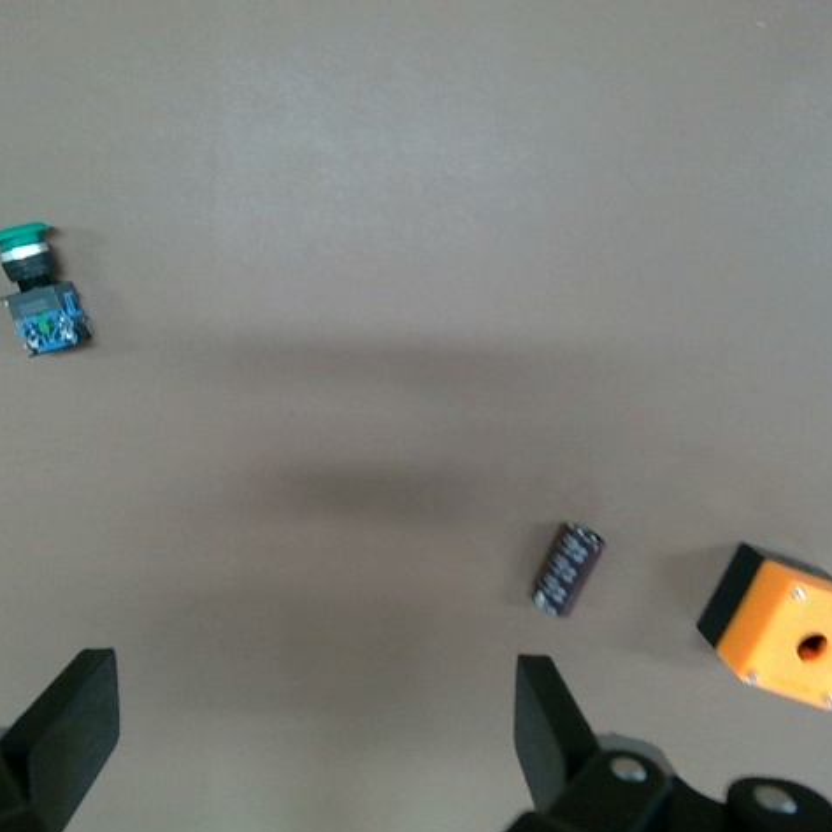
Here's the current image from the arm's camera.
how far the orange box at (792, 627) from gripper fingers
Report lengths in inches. Close to 16 inches.
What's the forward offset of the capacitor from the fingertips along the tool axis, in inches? The capacitor is 12 inches ahead.
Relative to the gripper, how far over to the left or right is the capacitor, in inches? It comes to 6 inches to the right.
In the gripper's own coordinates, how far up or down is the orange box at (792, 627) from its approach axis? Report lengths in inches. Go 4 inches down.
